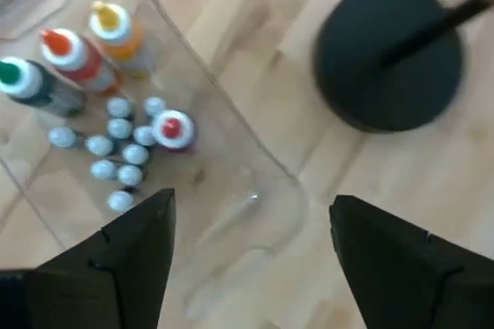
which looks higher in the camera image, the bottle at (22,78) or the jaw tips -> The bottle at (22,78).
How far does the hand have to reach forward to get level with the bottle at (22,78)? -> Approximately 0.141 meters.
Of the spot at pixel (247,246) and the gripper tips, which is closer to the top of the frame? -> The gripper tips.
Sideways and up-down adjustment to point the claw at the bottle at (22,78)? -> 0.157 meters left and 0.021 meters up.
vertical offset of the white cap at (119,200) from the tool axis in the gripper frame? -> 0.093 meters down.
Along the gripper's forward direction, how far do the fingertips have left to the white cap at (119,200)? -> Approximately 0.170 meters.
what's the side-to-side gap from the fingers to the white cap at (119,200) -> 0.108 meters left.
